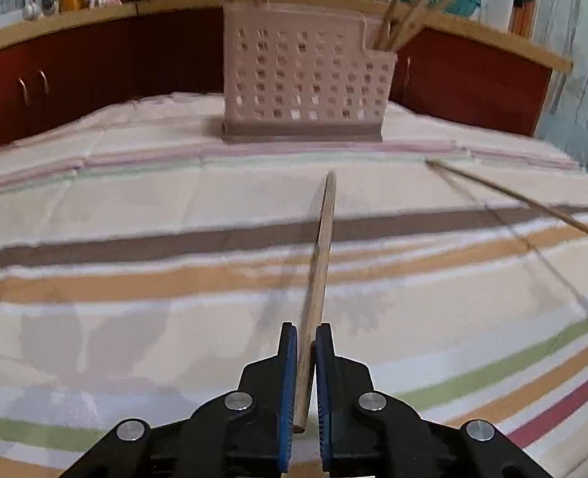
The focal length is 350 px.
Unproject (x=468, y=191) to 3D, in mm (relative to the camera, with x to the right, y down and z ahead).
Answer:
(172, -48, 309)

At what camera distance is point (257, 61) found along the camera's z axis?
0.995ft

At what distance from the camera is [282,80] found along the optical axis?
1.045ft

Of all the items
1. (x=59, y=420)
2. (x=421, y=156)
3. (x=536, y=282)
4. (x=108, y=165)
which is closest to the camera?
(x=59, y=420)

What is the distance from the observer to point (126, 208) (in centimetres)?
24.8

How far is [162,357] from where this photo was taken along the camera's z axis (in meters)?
0.15

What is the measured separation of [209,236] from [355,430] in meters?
0.18

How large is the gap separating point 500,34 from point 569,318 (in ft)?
2.13

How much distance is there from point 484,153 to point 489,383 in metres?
0.36

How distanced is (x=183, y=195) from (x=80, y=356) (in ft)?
0.51

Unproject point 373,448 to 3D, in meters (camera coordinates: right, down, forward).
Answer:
(0.017, 0.046, 0.065)

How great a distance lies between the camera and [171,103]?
0.51m

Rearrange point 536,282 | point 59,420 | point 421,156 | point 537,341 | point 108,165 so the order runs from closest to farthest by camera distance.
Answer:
point 59,420 < point 537,341 < point 536,282 < point 108,165 < point 421,156

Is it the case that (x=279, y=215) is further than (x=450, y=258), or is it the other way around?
(x=279, y=215)

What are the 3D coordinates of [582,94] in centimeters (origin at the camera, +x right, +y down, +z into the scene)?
(131.2, -68.2, 106.5)

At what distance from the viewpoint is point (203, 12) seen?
0.73 m

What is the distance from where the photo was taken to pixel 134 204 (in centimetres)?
25.3

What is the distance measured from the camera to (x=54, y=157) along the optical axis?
323 mm

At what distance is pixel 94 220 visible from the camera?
0.23 meters

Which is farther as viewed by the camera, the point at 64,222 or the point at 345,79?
the point at 345,79

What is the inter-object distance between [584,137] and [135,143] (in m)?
1.78

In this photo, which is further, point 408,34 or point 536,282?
point 408,34

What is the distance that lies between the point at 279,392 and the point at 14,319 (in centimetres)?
18.1
